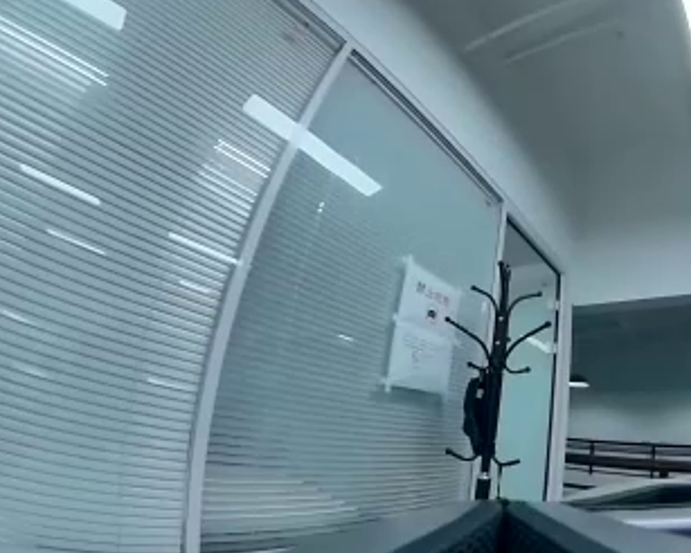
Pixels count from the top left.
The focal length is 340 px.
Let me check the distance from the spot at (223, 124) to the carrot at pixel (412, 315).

The camera can't see the carrot from here.

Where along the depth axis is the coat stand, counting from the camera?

roughly 39.5 inches

